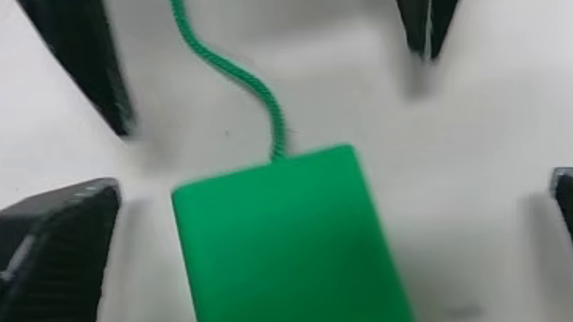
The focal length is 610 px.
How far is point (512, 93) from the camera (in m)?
0.120
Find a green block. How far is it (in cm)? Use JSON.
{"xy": [295, 285], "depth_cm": 8.5}
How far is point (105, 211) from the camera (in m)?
0.100
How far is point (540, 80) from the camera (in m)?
0.120
